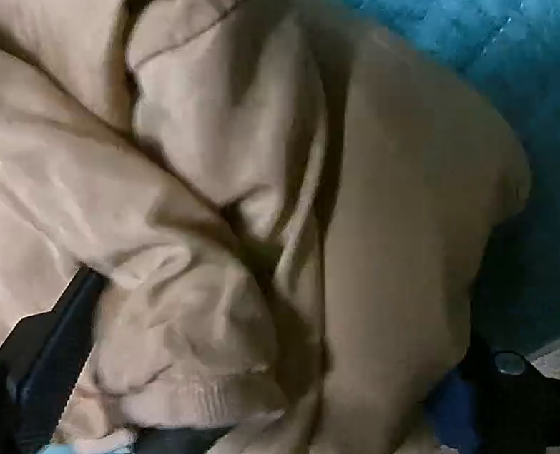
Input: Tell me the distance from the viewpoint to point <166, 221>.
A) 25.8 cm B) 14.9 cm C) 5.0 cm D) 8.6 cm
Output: D
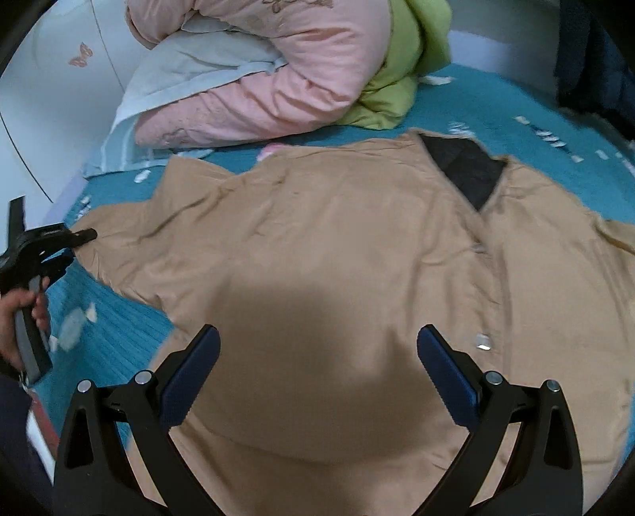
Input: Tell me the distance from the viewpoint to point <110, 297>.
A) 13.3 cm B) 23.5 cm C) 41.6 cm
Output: B
